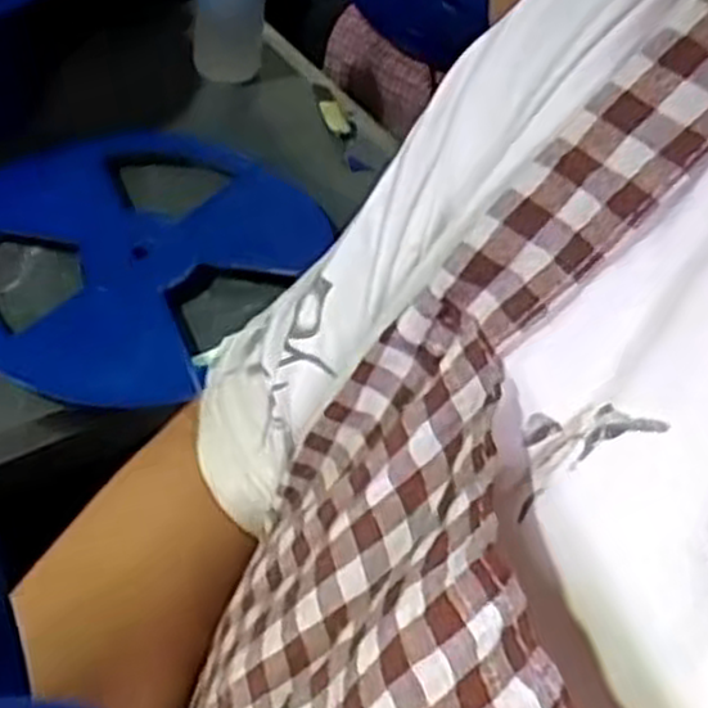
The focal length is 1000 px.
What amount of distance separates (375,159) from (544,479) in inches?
30.46

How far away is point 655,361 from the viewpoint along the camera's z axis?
0.673ft

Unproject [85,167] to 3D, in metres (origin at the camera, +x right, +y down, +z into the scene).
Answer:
(-0.246, -0.171, 0.893)

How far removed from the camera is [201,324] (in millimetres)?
797

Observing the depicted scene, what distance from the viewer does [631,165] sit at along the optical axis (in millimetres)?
215

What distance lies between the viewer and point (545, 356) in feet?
0.733

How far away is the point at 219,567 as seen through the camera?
1.076ft

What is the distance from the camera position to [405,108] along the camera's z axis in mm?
1110

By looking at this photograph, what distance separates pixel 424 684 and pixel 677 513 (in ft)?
0.188

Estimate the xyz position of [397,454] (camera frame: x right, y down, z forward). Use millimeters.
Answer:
(10, 23, 237)

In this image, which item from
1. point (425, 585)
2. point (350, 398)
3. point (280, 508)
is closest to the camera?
point (425, 585)

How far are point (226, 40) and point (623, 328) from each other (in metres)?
0.853

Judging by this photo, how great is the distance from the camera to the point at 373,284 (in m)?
0.280

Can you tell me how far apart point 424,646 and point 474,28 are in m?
1.085

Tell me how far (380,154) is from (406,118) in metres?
0.163

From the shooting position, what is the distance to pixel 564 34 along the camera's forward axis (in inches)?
9.54

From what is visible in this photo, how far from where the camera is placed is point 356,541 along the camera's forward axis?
0.791 ft

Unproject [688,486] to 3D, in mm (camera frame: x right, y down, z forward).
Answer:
(62, 24, 197)

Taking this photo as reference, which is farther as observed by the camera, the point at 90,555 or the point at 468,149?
the point at 90,555

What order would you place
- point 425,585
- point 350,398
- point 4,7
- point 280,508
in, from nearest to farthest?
1. point 425,585
2. point 350,398
3. point 280,508
4. point 4,7

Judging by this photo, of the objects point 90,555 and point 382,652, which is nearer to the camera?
point 382,652

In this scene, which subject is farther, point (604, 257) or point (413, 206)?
point (413, 206)

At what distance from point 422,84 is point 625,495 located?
0.967 meters
